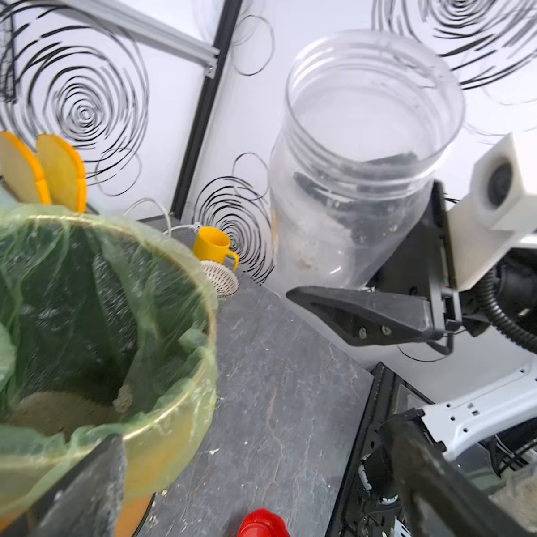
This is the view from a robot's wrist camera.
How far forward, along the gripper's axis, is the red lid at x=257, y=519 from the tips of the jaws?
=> Looks like 0.149 m.
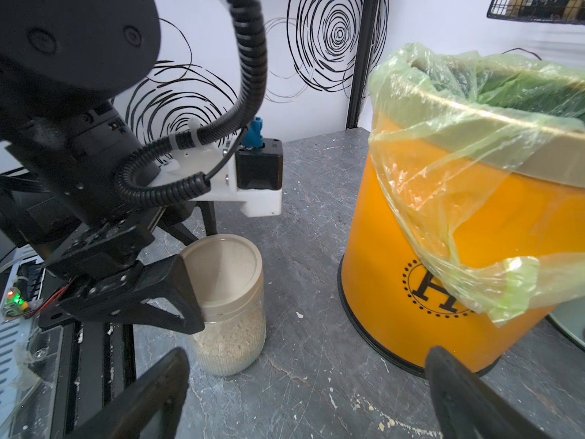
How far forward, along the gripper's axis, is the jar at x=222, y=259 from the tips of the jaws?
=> Looks like 0.113 m.
